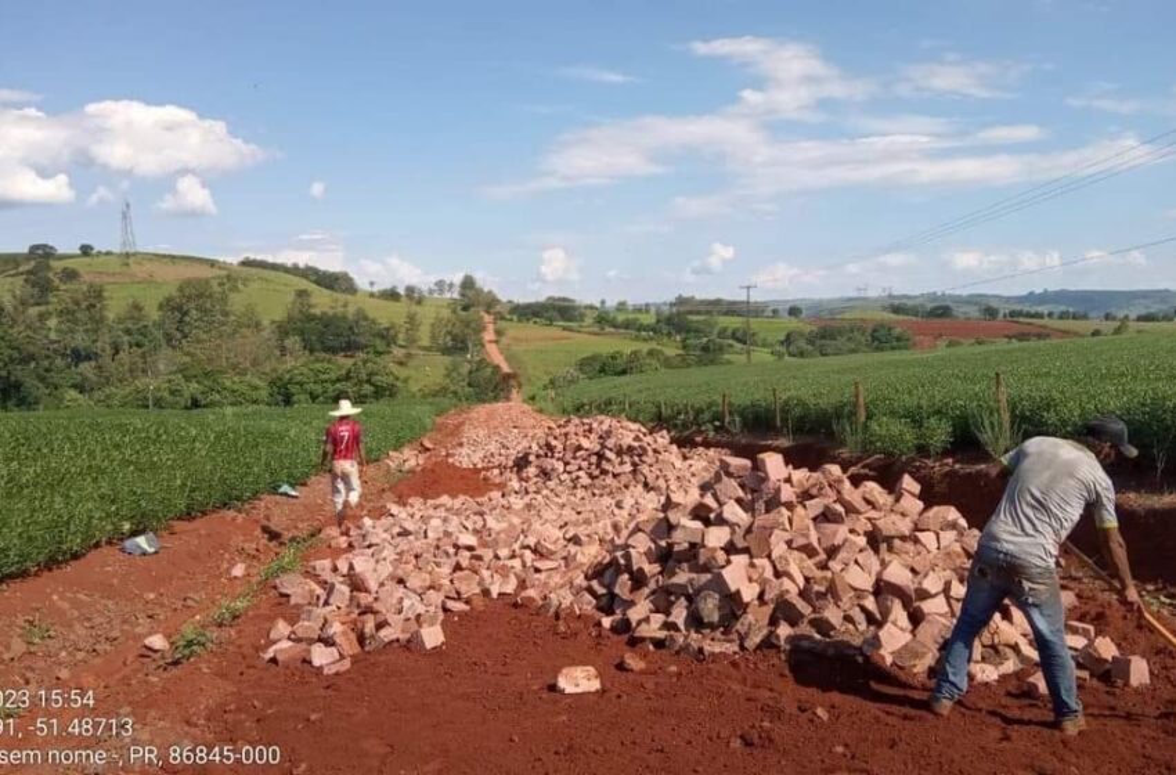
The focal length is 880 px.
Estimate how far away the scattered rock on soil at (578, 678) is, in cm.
654.3
